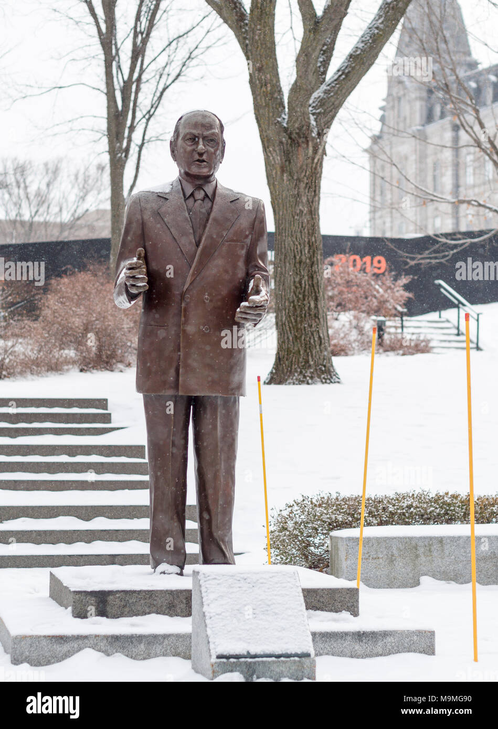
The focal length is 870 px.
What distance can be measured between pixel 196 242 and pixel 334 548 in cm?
279

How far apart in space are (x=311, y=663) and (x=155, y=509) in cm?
123

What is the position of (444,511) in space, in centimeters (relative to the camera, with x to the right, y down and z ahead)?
(161, 121, 721)

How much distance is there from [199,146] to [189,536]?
3.85 m

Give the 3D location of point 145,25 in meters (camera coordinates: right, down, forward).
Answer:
(-2.11, -6.90, 17.83)

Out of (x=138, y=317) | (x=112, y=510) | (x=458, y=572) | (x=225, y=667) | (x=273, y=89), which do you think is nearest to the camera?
(x=225, y=667)

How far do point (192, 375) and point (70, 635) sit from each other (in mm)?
1358

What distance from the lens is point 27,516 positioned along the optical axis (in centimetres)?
752

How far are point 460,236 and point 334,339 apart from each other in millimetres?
10108

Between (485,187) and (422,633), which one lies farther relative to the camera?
(485,187)

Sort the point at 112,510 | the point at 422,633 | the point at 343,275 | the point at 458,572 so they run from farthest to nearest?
the point at 343,275 > the point at 112,510 > the point at 458,572 > the point at 422,633

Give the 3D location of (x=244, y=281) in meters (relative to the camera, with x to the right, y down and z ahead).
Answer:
(-0.02, -0.43, 4.55)

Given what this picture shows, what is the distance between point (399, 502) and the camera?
723 cm

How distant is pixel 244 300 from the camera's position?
4.54m

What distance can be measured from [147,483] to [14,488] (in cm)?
121

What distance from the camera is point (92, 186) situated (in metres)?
40.8

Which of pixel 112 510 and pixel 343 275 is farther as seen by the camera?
pixel 343 275

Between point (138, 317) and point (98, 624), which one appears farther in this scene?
point (138, 317)

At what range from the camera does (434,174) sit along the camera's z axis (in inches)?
2298

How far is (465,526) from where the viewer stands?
21.9 ft

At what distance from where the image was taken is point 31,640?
3.92m

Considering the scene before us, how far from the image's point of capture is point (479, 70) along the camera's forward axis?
22.8m

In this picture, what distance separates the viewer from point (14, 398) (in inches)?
387
